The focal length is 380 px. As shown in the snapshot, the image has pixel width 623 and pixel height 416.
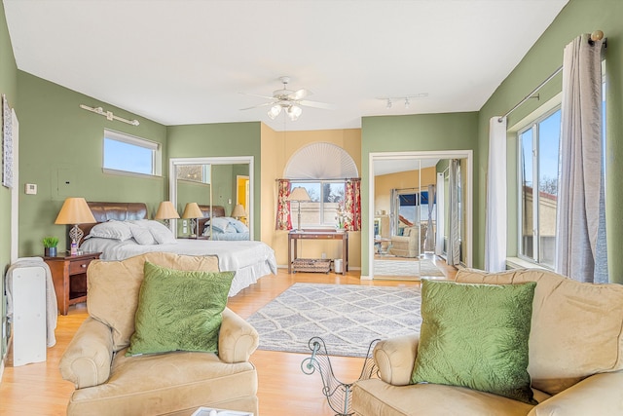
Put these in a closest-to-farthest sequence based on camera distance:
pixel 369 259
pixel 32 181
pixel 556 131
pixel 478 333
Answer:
pixel 478 333 → pixel 556 131 → pixel 32 181 → pixel 369 259

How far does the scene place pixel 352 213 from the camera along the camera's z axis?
24.0 feet

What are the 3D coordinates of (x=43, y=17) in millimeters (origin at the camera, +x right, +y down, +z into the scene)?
(-2188, -1556, 3080)

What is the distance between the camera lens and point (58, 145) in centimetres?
475

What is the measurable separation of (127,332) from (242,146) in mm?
5093

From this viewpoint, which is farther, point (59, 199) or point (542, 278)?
point (59, 199)

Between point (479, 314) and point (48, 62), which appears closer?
point (479, 314)

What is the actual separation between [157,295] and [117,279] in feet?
1.01

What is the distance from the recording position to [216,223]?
272 inches

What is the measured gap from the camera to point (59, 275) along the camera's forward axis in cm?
427

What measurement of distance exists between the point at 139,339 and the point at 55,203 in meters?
3.62

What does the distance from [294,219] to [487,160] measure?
12.3 ft

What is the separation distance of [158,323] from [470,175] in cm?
542

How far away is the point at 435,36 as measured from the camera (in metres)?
3.41

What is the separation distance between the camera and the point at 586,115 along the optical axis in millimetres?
2287

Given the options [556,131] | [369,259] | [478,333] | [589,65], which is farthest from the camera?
[369,259]

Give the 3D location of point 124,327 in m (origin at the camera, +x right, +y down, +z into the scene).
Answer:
(-1.04, 0.66, 2.09)

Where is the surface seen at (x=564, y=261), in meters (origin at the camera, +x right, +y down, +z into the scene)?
(1.66, 0.35, 2.48)

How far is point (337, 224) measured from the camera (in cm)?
742

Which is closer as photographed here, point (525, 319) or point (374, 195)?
point (525, 319)

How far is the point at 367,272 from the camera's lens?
643cm

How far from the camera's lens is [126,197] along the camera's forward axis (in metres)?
5.94

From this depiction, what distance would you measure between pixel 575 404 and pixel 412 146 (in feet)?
17.5
